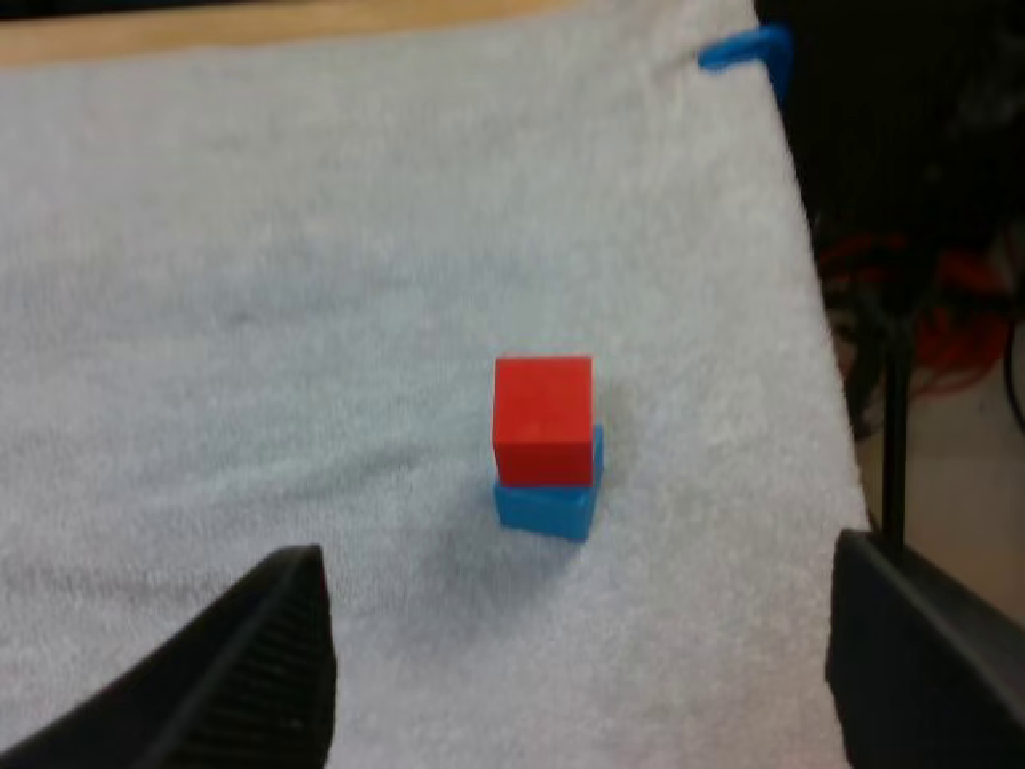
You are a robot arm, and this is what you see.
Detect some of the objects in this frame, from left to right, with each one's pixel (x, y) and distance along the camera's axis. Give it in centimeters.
gray cloth: [255, 301], 50.9 cm
red cube: [542, 414], 38.5 cm
blue cube: [558, 511], 41.6 cm

